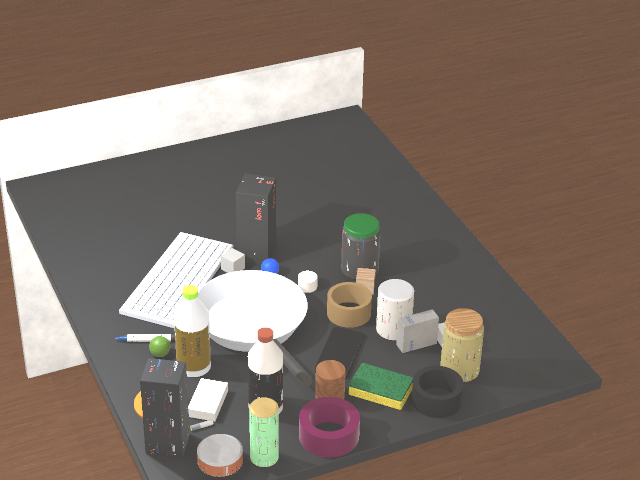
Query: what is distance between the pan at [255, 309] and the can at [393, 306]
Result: About 0.31 m, straight-line.
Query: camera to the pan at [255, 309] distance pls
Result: 3.06 m.
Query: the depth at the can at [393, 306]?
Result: Roughly 2.94 m from the viewpoint.
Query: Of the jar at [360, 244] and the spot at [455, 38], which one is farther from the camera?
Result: I'd go with the spot at [455, 38].
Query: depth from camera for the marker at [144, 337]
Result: Estimated at 2.97 m.
